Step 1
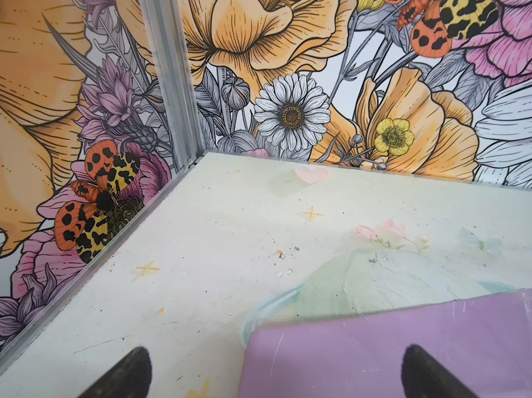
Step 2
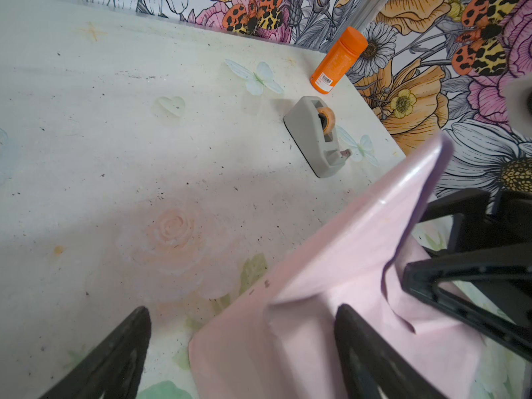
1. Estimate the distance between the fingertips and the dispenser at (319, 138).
Something like 29.8cm.
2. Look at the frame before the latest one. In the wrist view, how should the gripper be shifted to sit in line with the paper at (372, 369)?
Shift 7.2cm right and 9.6cm down.
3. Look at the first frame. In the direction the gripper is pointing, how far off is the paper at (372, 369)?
Around 6.2cm forward.
